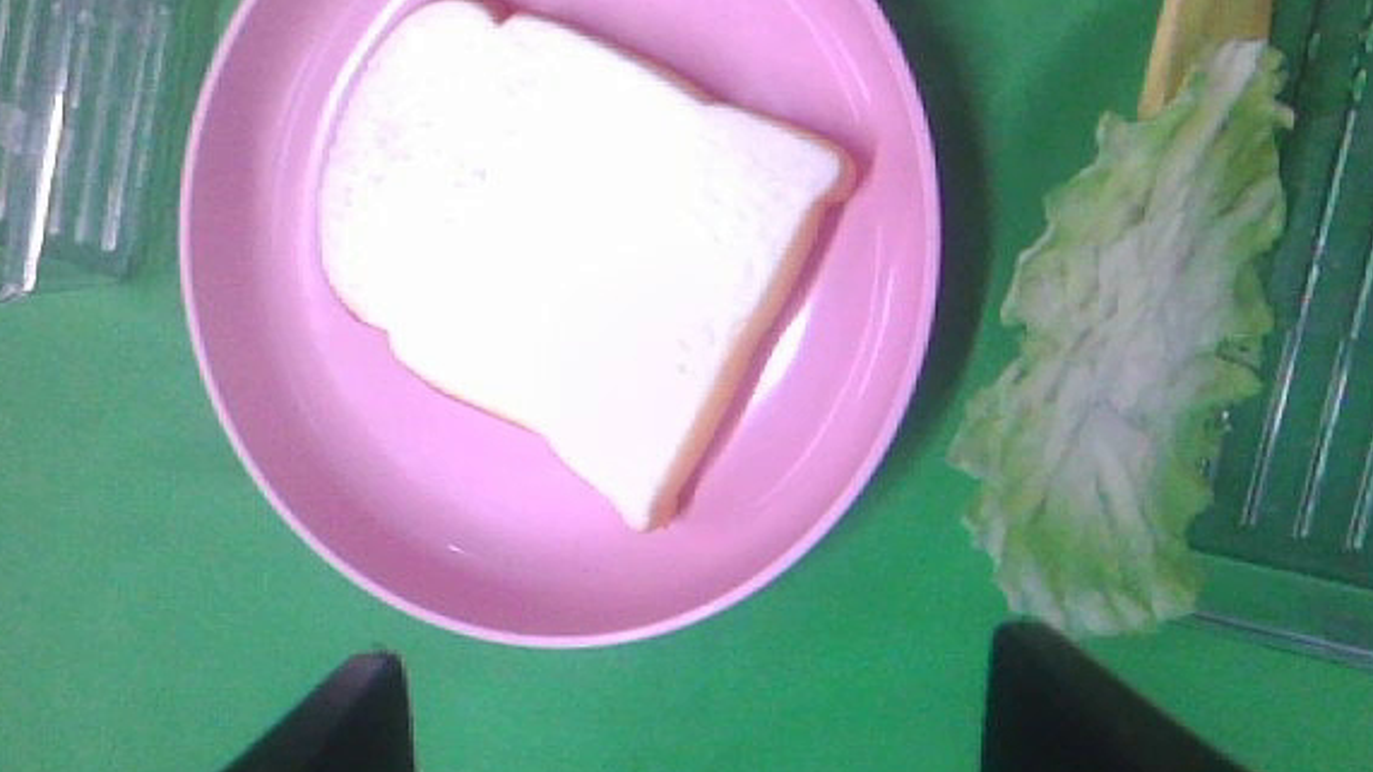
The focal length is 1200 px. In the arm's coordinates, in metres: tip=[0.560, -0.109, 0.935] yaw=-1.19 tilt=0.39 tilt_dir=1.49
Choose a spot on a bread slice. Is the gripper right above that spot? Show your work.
Bread slice: pixel (571, 234)
Where the gripper would land: (932, 398)
Error right in the image ≈ -0.089 m
Error up in the image ≈ 0.040 m
Image right, in the arm's axes = (cos(yaw), sin(yaw)) = (cos(-1.19), sin(-1.19)) = (0.372, -0.928)
Image up, in the arm's axes = (-sin(yaw), cos(yaw)) = (0.928, 0.372)
Move = error right × image right + error up × image up = -0.089 × (0.372, -0.928) + 0.040 × (0.928, 0.372) = (0.004, 0.097) m
New position = tip + move = (0.560, -0.109) + (0.004, 0.097) = (0.564, -0.012) m
Distance to move = √(0.004² + 0.097²) = 0.097 m
Lined up (within 0.02 m)? 0.097 ≥ 0.02, so no
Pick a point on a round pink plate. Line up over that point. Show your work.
Round pink plate: pixel (438, 503)
Where the gripper would land: (932, 398)
Error right in the image ≈ -0.136 m
Error up in the image ≈ -0.038 m
Image right, in the arm's axes = (cos(yaw), sin(yaw)) = (cos(-1.19), sin(-1.19)) = (0.372, -0.928)
Image up, in the arm's axes = (-sin(yaw), cos(yaw)) = (0.928, 0.372)
Move = error right × image right + error up × image up = -0.136 × (0.372, -0.928) + (-0.038) × (0.928, 0.372) = (-0.086, 0.112) m
New position = tip + move = (0.560, -0.109) + (-0.086, 0.112) = (0.474, 0.003) m
Distance to move = √((-0.086)² + 0.112²) = 0.141 m
Already lined up (within 0.02 m)? 0.141 ≥ 0.02, so no
